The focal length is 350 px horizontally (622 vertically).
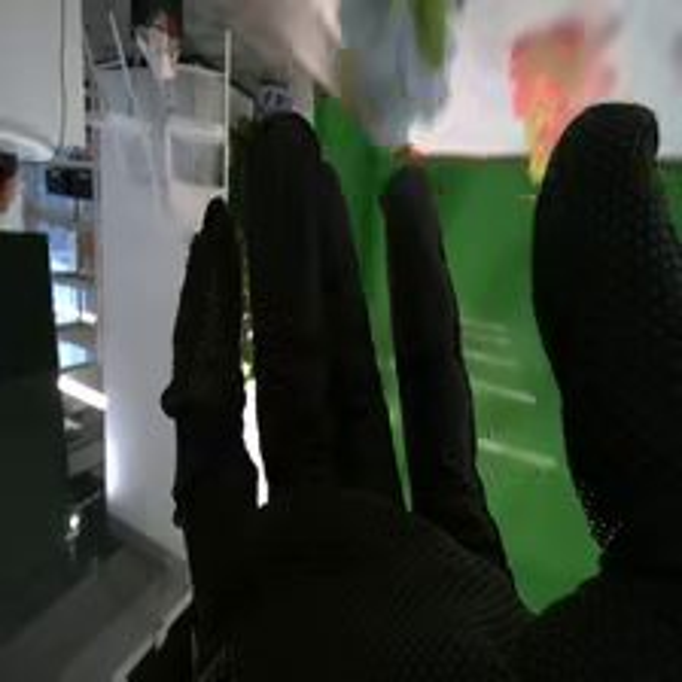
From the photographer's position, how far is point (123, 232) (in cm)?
285.0

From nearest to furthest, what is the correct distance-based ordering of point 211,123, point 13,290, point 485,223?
point 13,290
point 485,223
point 211,123

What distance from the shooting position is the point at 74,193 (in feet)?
12.65

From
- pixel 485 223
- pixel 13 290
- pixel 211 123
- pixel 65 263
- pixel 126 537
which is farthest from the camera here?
pixel 65 263

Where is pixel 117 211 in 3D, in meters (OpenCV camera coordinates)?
(-1.895, -0.596, 2.847)

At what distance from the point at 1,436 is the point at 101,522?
3.40 metres

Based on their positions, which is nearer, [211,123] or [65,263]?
[211,123]

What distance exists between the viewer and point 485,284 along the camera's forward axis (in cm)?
118.9

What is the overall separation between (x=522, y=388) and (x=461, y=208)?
1.326 ft

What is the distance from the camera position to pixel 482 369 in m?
1.21

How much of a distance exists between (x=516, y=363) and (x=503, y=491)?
25.9 centimetres

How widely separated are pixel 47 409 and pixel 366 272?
0.98 metres

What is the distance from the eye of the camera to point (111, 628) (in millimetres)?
2671

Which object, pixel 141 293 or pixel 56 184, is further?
pixel 56 184

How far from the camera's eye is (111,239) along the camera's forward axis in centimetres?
289.5

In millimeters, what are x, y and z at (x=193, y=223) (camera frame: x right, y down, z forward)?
(-1167, -499, 2649)

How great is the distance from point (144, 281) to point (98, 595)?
1.52 meters

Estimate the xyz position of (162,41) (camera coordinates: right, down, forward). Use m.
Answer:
(-0.856, -0.790, 1.609)

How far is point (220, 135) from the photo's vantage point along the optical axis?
8.017 feet

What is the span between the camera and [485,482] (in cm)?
122.9

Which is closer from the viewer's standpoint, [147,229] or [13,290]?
[13,290]

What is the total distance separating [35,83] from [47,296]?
274 mm

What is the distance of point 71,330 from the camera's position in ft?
13.22
